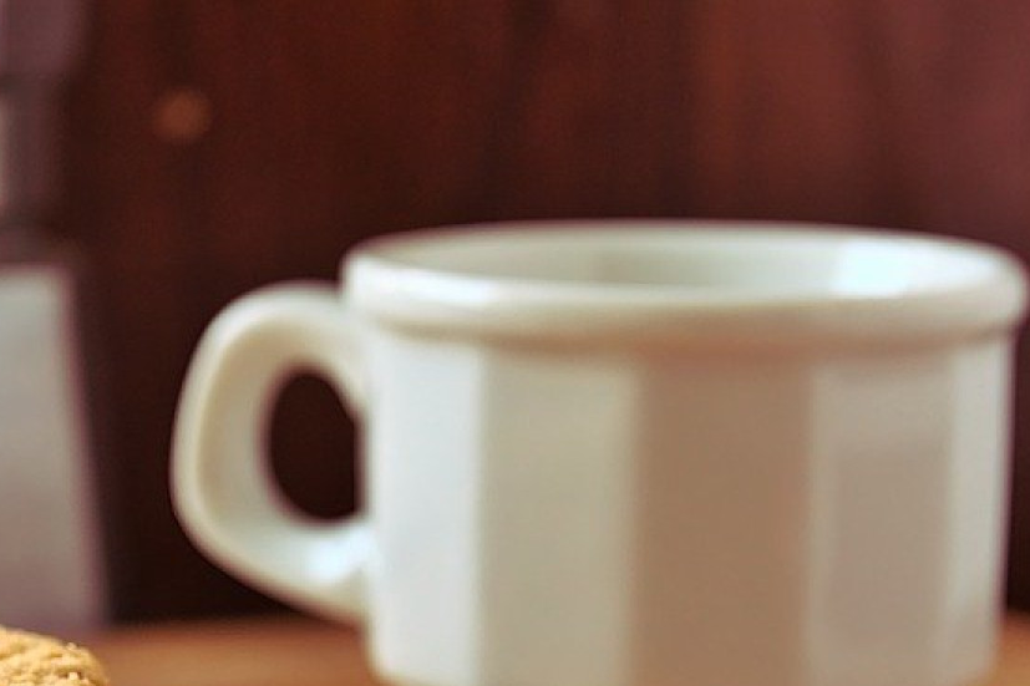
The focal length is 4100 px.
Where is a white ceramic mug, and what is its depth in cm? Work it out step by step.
Position in the image: (639, 503)
Opposite edges: (179, 446), (998, 547)
Apparent size = √((998 - 179)² + (547 - 446)²) = 825 px
Actual size ≈ 9.0 cm
Distance from the camera = focal length · actual size / apparent size = 4100 · 9.0 / 825 = 44.7 cm
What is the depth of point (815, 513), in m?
0.439
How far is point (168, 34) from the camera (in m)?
0.586
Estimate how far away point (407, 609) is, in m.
0.463
